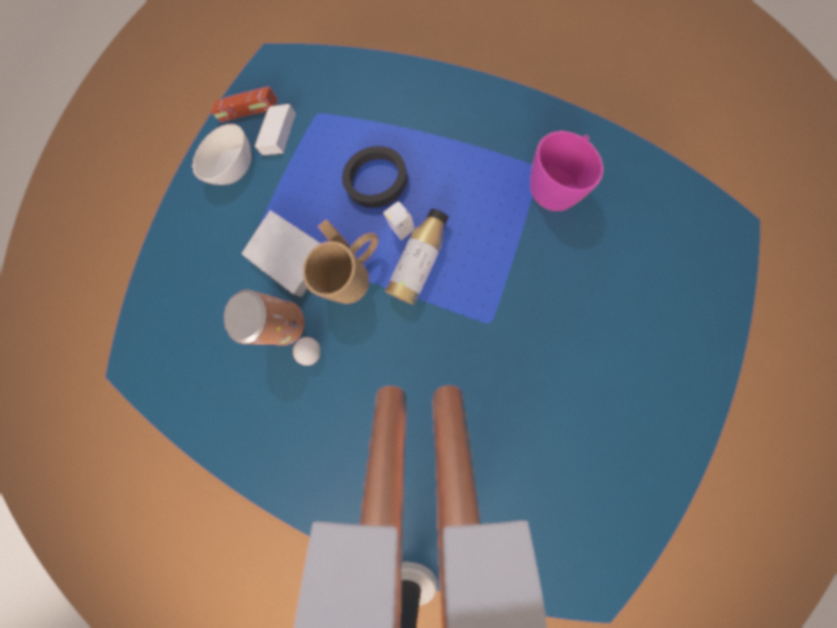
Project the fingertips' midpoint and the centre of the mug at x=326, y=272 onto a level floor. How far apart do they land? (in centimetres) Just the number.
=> 17.9
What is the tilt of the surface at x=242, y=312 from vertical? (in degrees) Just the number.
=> 90
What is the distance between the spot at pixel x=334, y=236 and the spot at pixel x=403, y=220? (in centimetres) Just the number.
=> 9.4
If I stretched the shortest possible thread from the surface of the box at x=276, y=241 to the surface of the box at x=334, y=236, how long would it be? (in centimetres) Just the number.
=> 1.2
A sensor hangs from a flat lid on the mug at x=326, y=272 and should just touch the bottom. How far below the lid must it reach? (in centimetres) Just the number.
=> 8.2
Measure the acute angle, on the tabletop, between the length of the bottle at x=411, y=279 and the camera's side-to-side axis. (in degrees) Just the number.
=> 65
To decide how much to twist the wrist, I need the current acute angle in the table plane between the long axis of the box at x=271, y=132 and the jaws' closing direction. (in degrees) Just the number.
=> 83
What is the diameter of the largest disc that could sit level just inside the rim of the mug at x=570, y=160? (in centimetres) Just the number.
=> 8.9
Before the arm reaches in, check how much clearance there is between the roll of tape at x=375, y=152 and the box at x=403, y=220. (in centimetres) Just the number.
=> 3.1
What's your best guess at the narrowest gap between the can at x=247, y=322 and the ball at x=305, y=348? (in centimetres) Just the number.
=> 0.9
